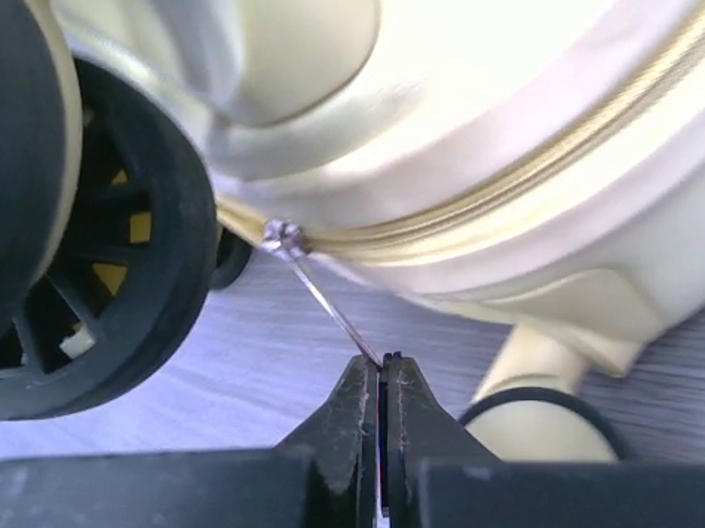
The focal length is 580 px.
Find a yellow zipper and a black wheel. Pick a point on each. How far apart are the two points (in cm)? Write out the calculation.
Yellow zipper: pixel (551, 163), depth ≈ 10.2 cm
Black wheel: pixel (116, 304), depth ≈ 8.7 cm
Gap in the image plane ≈ 7.4 cm
Depth gap = 10.2 − 8.7 = 1.5 cm
Total distance = √(gap in the image plane² + depth gap²) = √(7.4² + 1.5²) = 7.6 cm
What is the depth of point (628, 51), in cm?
9.0
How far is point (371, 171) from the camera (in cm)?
10.3
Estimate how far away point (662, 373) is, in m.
0.190
